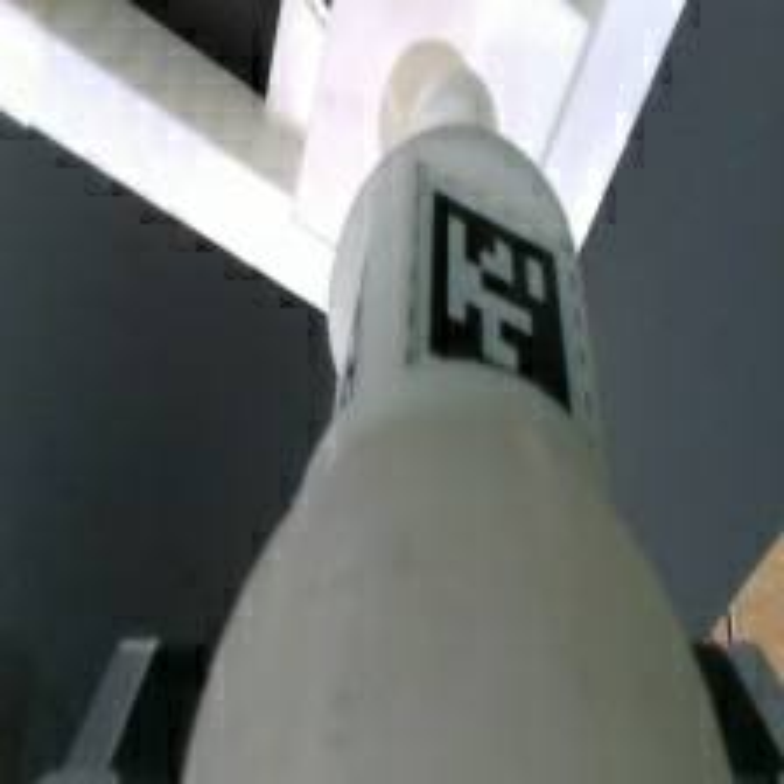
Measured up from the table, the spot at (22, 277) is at 0 mm.
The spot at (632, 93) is 31 mm above the table.
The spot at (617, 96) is 31 mm above the table.
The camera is 192 mm above the table.
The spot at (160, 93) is 26 mm above the table.
